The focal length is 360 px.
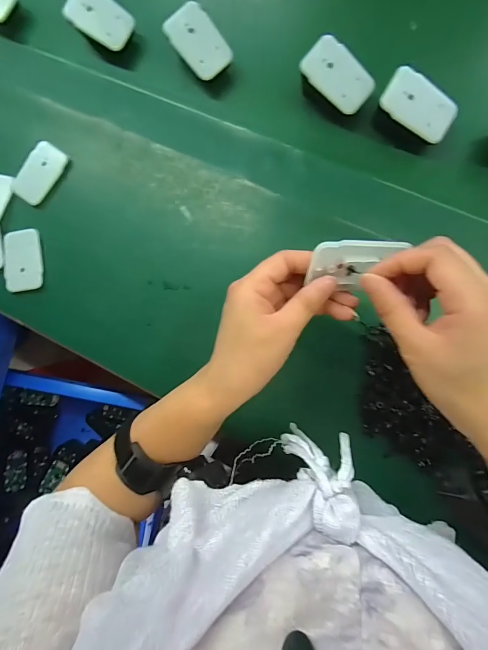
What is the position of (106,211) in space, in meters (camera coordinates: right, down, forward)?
(-0.151, -0.125, 0.384)

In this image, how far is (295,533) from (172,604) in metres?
0.08

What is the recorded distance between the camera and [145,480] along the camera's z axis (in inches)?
11.01

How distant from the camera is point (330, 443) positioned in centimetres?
36.4

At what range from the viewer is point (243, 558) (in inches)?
7.24

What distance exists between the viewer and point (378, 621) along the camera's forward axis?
179 millimetres

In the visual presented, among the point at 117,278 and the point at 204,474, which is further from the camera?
the point at 117,278

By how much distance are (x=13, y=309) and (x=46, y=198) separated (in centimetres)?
13.1

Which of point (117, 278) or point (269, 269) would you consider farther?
point (117, 278)

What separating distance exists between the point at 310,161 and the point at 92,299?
10.78 inches

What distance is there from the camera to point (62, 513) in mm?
267

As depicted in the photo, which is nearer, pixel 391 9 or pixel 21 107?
pixel 21 107

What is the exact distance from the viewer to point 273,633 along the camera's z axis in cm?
17.1

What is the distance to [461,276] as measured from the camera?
206 mm

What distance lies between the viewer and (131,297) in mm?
385

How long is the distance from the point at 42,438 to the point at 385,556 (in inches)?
24.09

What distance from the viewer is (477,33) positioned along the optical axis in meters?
0.79

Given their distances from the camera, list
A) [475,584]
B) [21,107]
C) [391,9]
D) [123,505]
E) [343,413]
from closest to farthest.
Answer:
[475,584]
[123,505]
[343,413]
[21,107]
[391,9]

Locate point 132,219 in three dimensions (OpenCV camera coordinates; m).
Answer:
(-0.122, -0.116, 0.384)

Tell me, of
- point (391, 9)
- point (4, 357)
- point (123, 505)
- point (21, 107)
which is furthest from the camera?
point (391, 9)

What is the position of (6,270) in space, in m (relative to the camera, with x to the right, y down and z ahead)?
(-0.268, -0.062, 0.391)

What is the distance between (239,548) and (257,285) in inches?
6.08

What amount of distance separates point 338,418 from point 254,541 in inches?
7.68
